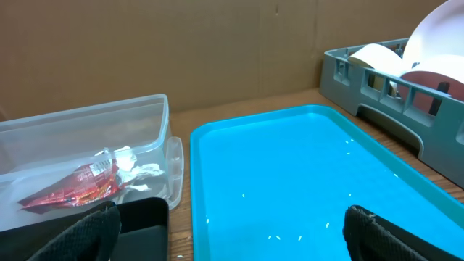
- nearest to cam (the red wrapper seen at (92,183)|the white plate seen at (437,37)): The red wrapper.
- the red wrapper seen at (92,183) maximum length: 130 mm.
